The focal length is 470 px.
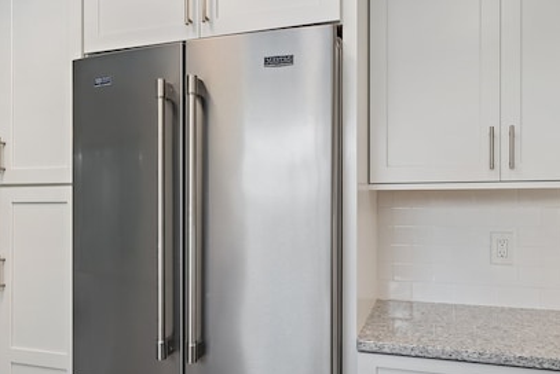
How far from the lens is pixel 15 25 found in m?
1.94

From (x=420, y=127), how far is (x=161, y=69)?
91cm

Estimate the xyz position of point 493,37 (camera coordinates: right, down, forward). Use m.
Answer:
(0.73, -0.51, 1.64)

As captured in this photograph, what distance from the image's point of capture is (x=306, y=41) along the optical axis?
139cm

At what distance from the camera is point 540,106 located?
62.5 inches

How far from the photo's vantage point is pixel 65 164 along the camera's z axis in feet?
5.96

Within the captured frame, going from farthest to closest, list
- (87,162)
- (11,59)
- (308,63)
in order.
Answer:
(11,59)
(87,162)
(308,63)

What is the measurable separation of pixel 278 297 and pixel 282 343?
13 cm

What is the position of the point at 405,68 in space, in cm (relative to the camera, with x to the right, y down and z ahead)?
(45, -42, 173)

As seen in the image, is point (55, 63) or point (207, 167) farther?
point (55, 63)

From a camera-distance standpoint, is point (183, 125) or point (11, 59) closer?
point (183, 125)

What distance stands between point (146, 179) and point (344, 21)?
0.79 meters

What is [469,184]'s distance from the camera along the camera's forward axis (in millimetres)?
1637

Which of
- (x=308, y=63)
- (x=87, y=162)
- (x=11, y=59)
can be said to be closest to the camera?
(x=308, y=63)

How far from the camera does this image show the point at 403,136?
172cm

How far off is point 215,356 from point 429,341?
65cm

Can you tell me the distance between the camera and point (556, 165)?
1.56m

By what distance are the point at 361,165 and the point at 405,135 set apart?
0.93 feet

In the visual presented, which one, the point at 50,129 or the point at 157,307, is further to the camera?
the point at 50,129

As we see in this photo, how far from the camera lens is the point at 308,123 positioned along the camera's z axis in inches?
54.0

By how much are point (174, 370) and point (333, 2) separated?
1.25 m

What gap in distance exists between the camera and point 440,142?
1.68 m

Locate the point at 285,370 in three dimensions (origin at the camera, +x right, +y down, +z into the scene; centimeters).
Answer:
(2, 54, 134)
